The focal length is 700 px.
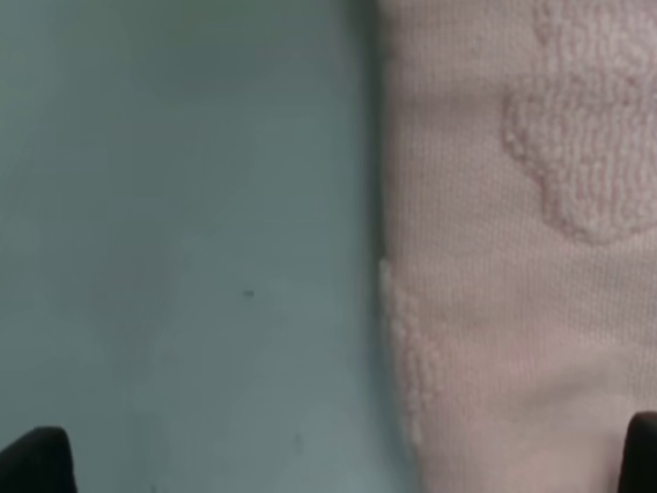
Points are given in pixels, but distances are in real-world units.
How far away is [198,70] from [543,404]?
0.278 feet

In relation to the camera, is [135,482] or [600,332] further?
[135,482]

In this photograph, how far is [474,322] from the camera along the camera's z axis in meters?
0.12

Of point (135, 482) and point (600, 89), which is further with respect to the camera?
point (135, 482)

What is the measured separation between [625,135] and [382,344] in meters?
0.06

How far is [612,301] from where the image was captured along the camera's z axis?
0.399 feet

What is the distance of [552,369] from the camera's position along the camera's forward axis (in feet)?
0.41

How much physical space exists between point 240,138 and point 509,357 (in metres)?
0.06

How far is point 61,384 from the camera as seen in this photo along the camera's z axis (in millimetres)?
149

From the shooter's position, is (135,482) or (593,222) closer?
(593,222)

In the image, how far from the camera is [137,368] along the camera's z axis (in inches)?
5.72

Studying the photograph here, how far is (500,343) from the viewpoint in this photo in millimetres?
124

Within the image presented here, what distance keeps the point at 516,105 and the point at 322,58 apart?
0.03 metres

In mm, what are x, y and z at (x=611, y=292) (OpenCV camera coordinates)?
(48, 8, 121)

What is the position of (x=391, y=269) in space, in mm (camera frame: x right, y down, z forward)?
(11, 4, 124)

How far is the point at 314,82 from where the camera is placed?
0.12 meters

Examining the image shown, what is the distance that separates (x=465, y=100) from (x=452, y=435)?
0.193 ft

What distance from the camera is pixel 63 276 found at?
14.1 cm

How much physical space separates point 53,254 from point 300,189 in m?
0.05

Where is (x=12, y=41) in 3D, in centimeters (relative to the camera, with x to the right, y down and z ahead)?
(-5.7, -3.7, 12.9)

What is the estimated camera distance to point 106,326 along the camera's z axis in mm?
143
